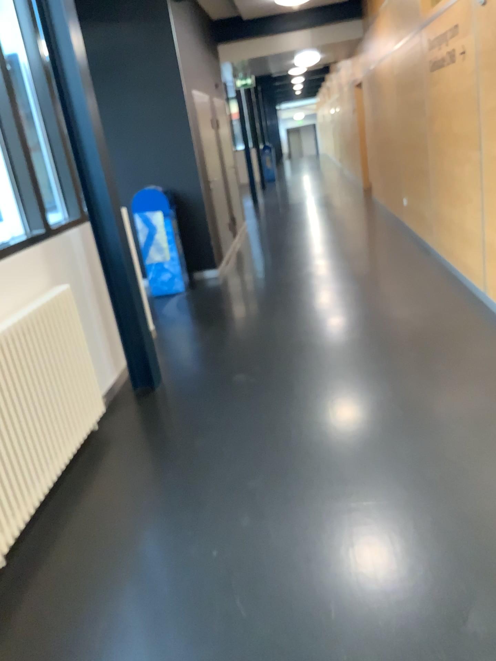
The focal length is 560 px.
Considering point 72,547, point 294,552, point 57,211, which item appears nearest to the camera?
point 294,552

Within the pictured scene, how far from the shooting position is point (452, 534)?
1.94 metres

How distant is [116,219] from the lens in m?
3.31

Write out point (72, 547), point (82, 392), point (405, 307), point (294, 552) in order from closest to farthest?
point (294, 552) < point (72, 547) < point (82, 392) < point (405, 307)

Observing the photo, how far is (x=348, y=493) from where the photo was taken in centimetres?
225

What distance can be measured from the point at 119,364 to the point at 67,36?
1.93 meters

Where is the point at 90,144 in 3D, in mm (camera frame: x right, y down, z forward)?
(-868, -992, 3098)

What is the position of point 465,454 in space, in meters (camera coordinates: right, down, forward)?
(0.92, 0.55, 2.36)

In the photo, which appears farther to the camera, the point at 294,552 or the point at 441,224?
the point at 441,224

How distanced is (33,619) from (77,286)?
1840 mm

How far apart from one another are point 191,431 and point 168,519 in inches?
28.7

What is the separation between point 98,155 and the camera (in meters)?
3.13

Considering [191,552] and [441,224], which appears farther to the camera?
[441,224]

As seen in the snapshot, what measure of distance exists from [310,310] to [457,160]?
159 cm

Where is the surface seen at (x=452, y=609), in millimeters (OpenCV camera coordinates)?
(611, 851, 1660)

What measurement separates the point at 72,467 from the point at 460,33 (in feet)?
12.3

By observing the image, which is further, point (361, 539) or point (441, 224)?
point (441, 224)

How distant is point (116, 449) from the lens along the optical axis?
2.89 m

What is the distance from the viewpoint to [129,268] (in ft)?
11.1

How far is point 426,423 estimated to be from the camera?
8.66 ft

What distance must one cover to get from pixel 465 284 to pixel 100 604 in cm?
369

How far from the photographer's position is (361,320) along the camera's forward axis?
4.15 metres

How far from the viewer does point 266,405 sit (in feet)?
10.2
